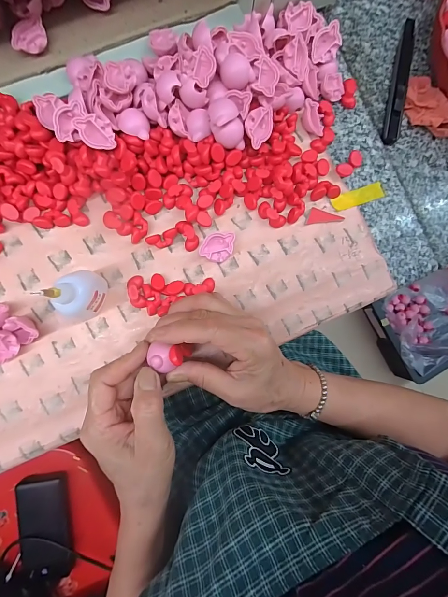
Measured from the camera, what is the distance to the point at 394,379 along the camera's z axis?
3.601 ft

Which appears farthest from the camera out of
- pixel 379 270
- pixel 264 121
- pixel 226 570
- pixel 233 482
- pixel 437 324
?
pixel 437 324

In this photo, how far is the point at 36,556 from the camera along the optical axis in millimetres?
526

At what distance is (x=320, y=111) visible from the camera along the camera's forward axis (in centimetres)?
33.6

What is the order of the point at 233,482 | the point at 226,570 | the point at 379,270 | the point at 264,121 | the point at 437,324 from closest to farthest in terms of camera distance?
the point at 226,570
the point at 233,482
the point at 264,121
the point at 379,270
the point at 437,324

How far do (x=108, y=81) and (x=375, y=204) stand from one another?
0.293 metres

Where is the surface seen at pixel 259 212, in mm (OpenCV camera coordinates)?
(37, -89, 325)

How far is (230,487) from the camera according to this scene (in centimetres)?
24.1

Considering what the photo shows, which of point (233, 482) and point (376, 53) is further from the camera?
point (376, 53)

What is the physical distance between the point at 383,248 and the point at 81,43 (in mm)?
376

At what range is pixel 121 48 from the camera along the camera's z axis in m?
0.316

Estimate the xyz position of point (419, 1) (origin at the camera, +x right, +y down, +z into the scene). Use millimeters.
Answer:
(234, -357, 373)

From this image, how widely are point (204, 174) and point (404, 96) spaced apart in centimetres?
24.9

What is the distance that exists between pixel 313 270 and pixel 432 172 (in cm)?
18.6

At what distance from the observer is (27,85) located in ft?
1.020

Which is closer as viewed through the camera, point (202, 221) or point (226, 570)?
point (226, 570)

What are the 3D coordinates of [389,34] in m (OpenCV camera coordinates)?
(0.195, -0.312, 0.368)

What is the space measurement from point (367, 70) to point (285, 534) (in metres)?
0.461

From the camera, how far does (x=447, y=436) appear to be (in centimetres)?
30.0

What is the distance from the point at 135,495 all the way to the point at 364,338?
102.4cm

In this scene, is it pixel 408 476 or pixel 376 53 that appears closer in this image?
pixel 408 476

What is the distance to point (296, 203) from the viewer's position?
320 mm

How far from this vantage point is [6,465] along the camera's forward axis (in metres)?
0.308
